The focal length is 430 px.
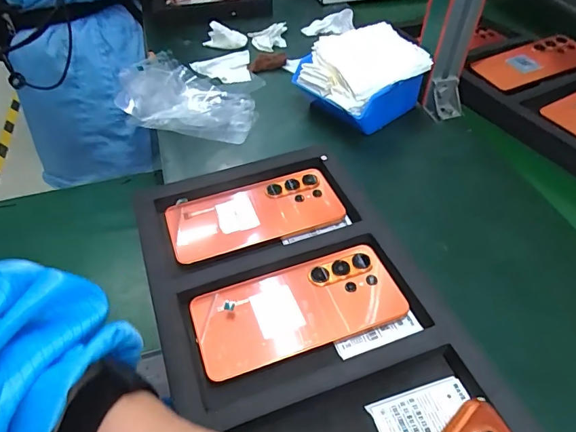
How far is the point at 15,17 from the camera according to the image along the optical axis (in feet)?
2.667

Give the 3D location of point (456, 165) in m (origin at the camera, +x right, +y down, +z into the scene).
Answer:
(0.196, -0.059, 0.512)

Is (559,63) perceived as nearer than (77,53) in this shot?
Yes

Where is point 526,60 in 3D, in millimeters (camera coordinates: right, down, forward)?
(351, -230, 651)

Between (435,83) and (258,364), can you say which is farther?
(435,83)

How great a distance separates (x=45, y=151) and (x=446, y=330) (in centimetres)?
102.5

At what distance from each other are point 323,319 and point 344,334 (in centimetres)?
2.0

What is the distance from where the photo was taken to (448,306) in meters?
0.358

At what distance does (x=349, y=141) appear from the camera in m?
0.520

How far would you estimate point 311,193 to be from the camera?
0.448 m

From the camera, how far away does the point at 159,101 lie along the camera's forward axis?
0.584 m

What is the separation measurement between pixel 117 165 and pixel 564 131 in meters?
0.873

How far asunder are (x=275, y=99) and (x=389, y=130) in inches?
6.44

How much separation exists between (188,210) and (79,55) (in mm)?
607

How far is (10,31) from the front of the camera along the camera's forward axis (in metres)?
0.838

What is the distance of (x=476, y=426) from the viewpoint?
0.736 feet

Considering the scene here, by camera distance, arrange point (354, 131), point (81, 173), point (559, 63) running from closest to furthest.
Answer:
point (354, 131) → point (559, 63) → point (81, 173)

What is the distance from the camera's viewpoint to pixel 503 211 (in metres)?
0.462

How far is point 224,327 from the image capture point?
345 mm

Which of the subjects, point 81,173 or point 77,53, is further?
point 81,173

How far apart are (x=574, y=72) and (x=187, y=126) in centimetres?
54.8

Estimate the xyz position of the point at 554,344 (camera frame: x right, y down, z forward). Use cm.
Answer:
(21.1, 10.2, 35.0)

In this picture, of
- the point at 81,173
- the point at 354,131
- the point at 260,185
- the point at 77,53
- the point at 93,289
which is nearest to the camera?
the point at 93,289
